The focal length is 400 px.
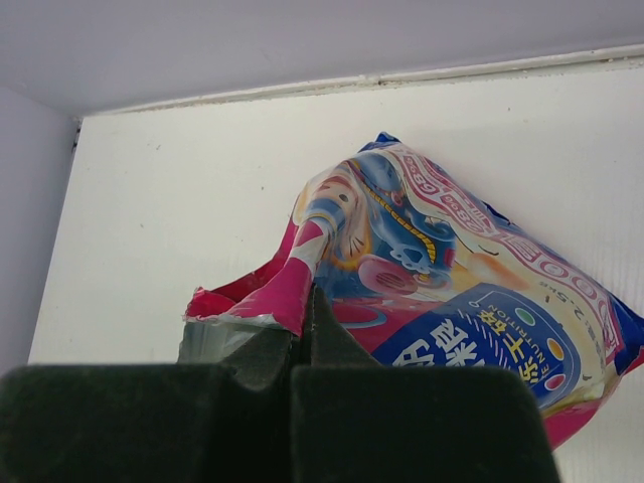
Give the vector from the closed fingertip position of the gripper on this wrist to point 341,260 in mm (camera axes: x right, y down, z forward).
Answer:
(14, -12, 42)

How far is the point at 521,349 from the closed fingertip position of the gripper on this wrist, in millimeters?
141

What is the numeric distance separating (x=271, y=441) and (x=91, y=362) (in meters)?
0.706

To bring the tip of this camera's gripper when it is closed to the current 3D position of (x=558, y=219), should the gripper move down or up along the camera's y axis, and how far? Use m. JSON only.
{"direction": "up", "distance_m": 0.043}

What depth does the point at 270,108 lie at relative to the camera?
0.566 metres

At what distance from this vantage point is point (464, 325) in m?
0.205

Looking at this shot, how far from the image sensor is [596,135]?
15.03 inches

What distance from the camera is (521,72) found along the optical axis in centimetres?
42.6

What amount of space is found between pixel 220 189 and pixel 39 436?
1.873 feet

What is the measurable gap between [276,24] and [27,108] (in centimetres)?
57.4

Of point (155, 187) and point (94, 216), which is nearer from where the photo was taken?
point (155, 187)

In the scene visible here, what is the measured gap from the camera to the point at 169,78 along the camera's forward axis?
0.591 m

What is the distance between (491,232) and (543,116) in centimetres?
16.2

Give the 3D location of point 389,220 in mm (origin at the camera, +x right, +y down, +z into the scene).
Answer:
(43, -15, 263)

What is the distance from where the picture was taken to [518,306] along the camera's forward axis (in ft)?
0.826

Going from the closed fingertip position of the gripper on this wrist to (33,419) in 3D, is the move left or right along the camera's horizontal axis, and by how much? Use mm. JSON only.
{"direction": "left", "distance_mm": 17}

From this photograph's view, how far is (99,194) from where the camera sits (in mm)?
699

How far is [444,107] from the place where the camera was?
454mm

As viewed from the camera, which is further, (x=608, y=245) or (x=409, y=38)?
(x=409, y=38)

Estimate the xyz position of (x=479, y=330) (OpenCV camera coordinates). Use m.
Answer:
(0.082, 0.046, 0.209)

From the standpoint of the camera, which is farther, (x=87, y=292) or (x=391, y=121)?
(x=87, y=292)

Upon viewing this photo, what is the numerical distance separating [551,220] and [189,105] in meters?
0.550

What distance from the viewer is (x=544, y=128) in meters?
0.403

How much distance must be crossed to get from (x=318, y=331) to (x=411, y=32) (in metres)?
0.420

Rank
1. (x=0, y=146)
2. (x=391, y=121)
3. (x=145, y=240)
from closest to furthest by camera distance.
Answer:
(x=391, y=121)
(x=145, y=240)
(x=0, y=146)

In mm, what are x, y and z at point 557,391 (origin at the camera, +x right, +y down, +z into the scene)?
(139, 88, 233)

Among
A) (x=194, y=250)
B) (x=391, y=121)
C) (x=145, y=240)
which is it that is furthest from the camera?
(x=145, y=240)
